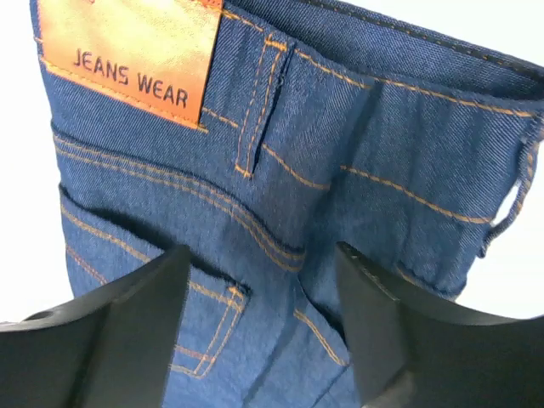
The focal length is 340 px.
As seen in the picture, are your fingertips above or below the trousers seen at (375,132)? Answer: Below
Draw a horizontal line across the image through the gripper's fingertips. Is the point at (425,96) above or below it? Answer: Above
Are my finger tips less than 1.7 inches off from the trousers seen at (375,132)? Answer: No
